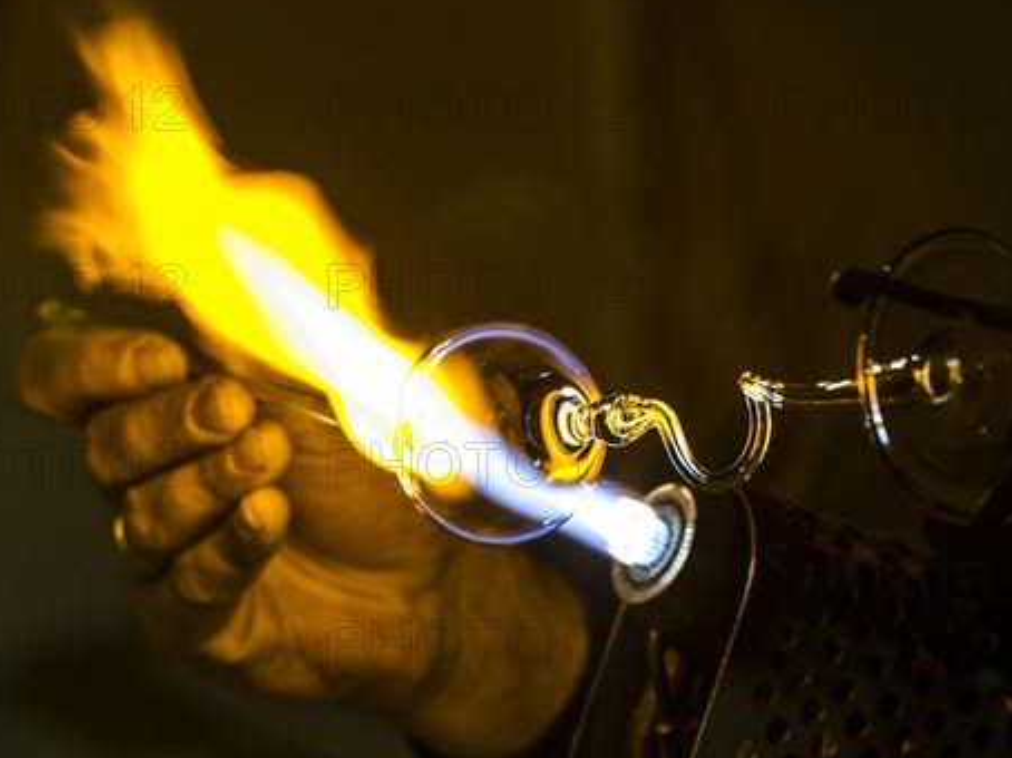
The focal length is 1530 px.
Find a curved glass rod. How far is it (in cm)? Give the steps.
Pixel: (663, 420)
Opposite edges: (558, 415), (767, 446)
Apparent size = √((767 - 558)² + (446 - 415)²) = 211 px
Physical size ≈ 5.5 cm
Depth = focal length · physical size / apparent size = 1530 · 5.5 / 211 = 39.9 cm
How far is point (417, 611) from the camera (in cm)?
58.1
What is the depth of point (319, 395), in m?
0.441
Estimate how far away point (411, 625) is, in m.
0.574
